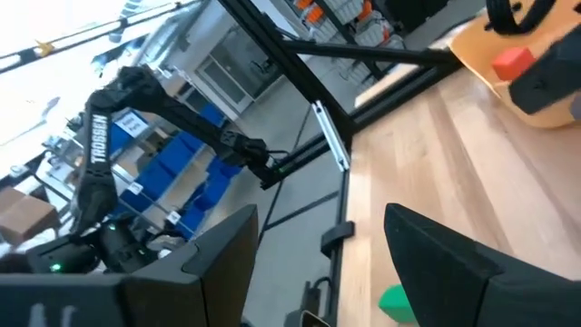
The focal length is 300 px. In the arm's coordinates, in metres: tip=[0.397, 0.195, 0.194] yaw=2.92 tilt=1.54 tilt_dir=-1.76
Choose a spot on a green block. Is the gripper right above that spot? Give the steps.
Green block: pixel (395, 302)
Going straight down, the gripper lands: below the picture
Offset right in the picture ≈ -0.050 m
Offset up in the picture ≈ 0.092 m
Picture right, in the arm's axes = (cos(yaw), sin(yaw)) = (cos(2.92), sin(2.92)) = (-0.976, 0.220)
Picture up, in the arm's axes = (-sin(yaw), cos(yaw)) = (-0.220, -0.976)
Move = offset right × picture right + offset up × picture up = -0.050 × (-0.976, 0.220) + 0.092 × (-0.220, -0.976) = (0.029, -0.101) m
Goal = tip + move = (0.397, 0.195) + (0.029, -0.101) = (0.426, 0.094) m
Length of the move = √(0.029² + (-0.101)²) = 0.105 m
Lined up (within 0.02 m)? 0.105 ≥ 0.02, so no
